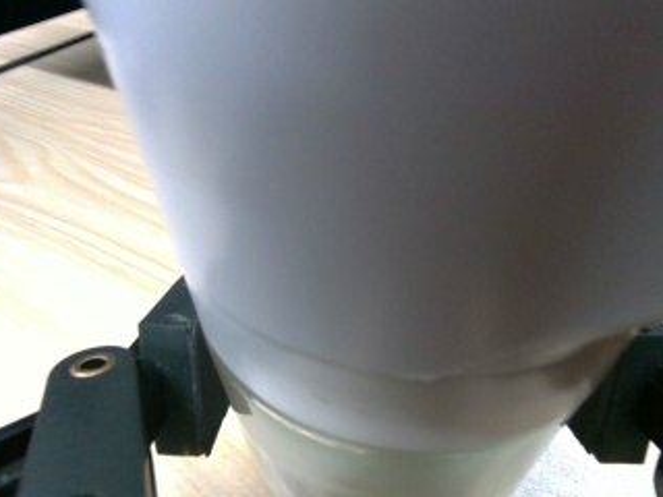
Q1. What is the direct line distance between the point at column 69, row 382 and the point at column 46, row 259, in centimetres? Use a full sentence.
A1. A straight line from the point at column 69, row 382 to the point at column 46, row 259 would be 19.3 cm long.

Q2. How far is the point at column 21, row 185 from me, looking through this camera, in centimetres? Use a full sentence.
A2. The point at column 21, row 185 lies at roughly 27.7 cm from the camera.

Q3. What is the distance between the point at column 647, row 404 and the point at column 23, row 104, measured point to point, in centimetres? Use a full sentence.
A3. The vector from the point at column 647, row 404 to the point at column 23, row 104 has a length of 43.6 cm.

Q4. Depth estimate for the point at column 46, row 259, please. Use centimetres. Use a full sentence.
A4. The distance between the lens and the point at column 46, row 259 is 22.7 cm.

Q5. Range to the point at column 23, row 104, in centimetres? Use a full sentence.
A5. From where the picture was taken, the point at column 23, row 104 is about 36.0 cm away.

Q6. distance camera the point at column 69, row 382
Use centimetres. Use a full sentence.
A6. The estimated depth of the point at column 69, row 382 from the camera is 6.5 cm.

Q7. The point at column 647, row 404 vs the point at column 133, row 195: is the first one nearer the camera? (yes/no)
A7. Yes

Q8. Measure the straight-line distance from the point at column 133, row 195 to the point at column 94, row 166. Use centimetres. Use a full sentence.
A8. distance from the point at column 133, row 195 to the point at column 94, row 166 is roughly 4.8 cm

